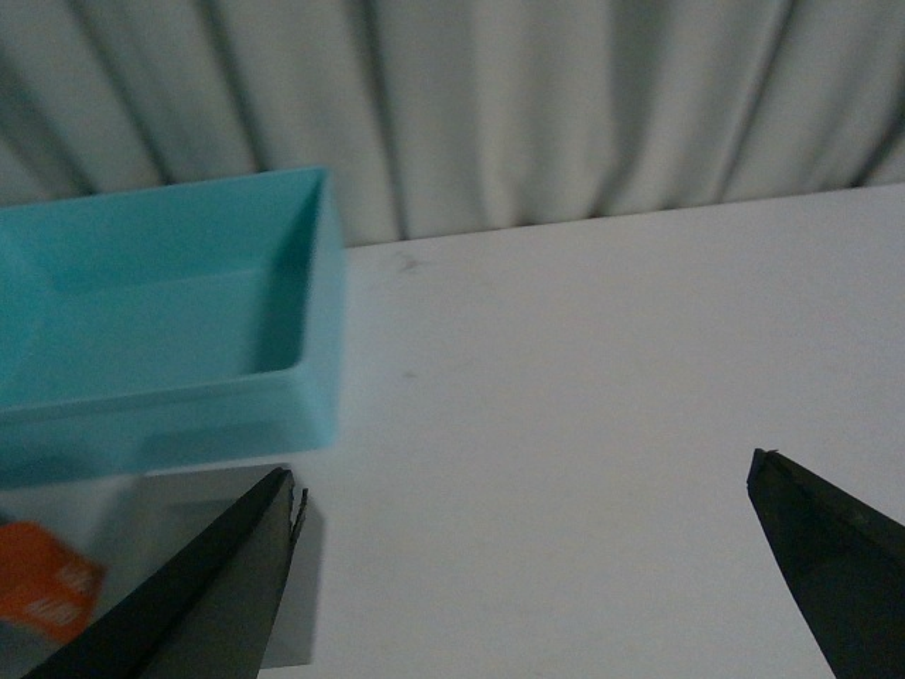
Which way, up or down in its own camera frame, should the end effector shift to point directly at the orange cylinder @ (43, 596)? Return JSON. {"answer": "down"}
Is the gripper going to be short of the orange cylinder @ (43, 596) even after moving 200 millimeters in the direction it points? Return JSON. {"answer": false}
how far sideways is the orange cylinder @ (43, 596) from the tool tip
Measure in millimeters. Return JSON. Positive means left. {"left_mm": 228}
